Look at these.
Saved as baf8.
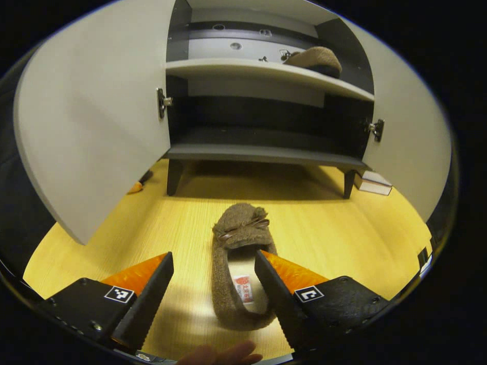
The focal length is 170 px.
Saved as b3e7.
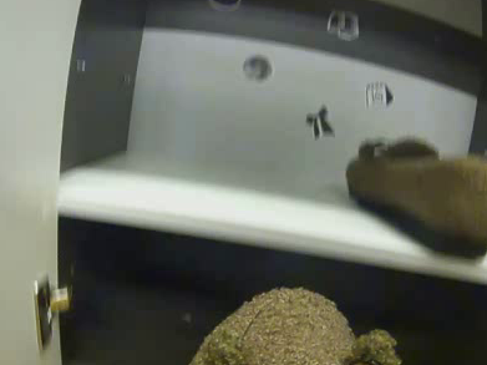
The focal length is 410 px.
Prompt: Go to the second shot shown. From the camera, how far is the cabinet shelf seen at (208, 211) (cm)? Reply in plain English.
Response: The estimated depth of the cabinet shelf seen at (208, 211) from the camera is 28.6 cm.

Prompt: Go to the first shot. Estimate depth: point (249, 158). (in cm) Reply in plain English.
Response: The distance from the camera to point (249, 158) is 28.7 cm.

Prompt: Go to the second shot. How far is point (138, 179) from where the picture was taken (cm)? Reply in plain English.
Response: The range from the camera to point (138, 179) is 37.9 cm.

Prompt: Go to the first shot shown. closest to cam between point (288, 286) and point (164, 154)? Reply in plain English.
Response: Depth-wise, of point (288, 286) and point (164, 154), the nearer is point (288, 286).

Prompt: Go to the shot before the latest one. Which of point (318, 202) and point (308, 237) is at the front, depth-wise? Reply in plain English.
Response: In the depth comparison of point (318, 202) and point (308, 237), the closer one is point (308, 237).

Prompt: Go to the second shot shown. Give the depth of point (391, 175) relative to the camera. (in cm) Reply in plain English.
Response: The camera sees point (391, 175) at a depth of 35.8 cm.

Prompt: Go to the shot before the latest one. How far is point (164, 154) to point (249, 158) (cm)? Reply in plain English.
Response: The distance of point (164, 154) from point (249, 158) is about 15.3 cm.

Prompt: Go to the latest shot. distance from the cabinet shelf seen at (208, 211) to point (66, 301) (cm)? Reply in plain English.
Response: The distance separating the cabinet shelf seen at (208, 211) and point (66, 301) is roughly 14.0 cm.

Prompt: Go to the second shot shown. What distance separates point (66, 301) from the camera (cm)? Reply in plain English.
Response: The camera depth at point (66, 301) is 27.7 cm.

